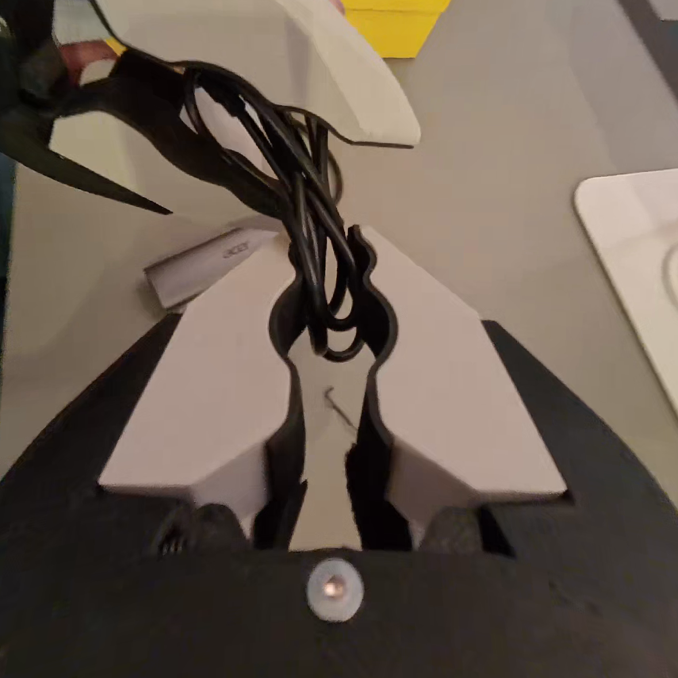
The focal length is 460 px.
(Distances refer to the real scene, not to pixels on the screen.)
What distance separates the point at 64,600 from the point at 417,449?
4.6cm

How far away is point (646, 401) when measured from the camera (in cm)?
33.1

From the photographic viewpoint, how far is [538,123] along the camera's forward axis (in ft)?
1.270

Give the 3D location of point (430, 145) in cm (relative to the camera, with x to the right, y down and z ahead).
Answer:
(7.4, -16.0, 35.7)

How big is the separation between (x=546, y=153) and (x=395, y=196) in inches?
5.90

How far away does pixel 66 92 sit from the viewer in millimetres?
123

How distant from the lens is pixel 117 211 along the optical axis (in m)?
0.290

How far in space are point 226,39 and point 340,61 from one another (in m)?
0.027

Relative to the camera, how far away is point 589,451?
0.238ft

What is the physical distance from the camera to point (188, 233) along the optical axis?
0.296 meters

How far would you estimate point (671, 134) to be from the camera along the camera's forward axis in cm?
41.6

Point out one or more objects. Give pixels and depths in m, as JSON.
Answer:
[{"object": "grey table", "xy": [515, 102], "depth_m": 0.388}, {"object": "silver hub", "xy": [207, 267], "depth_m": 0.278}]

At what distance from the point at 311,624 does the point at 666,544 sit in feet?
0.147

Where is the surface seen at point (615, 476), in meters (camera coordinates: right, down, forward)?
(0.039, 0.018, 0.070)

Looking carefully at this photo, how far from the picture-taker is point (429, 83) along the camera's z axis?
375 mm
